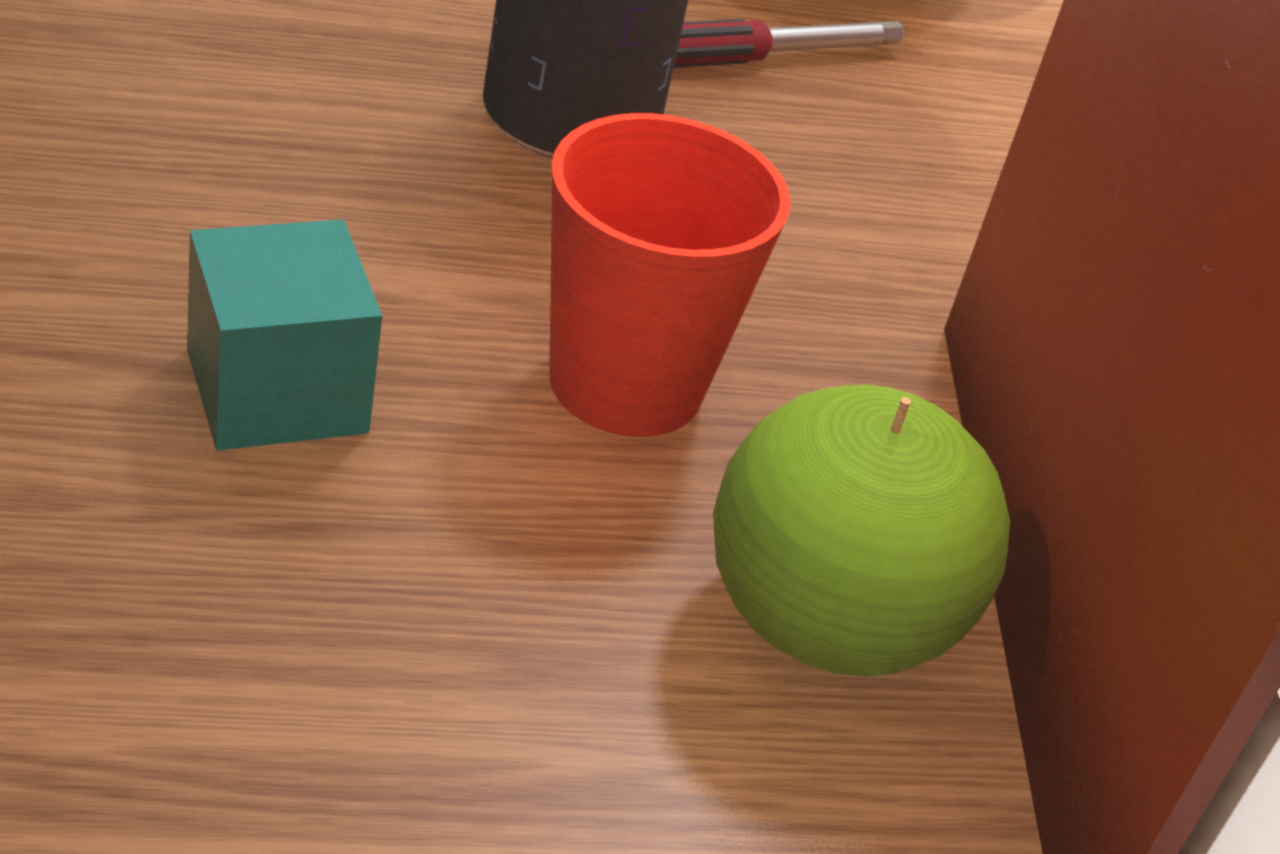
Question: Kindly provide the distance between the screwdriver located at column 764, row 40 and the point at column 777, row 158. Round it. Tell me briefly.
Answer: Estimated: 6 centimetres.

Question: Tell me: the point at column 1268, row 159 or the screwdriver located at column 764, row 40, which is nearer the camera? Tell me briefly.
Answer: It's the point at column 1268, row 159.

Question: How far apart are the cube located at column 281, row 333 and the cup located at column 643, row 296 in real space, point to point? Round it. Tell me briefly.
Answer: I get 10 centimetres.

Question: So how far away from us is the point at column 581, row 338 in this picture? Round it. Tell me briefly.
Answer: Its depth is about 56 centimetres.

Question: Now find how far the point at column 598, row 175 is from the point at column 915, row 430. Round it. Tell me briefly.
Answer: It's about 14 centimetres.

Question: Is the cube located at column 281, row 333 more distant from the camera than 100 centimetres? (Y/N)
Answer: N

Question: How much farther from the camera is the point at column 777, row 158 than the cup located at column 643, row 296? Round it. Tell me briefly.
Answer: Roughly 17 centimetres.

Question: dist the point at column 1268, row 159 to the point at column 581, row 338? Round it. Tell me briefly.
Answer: Roughly 21 centimetres.

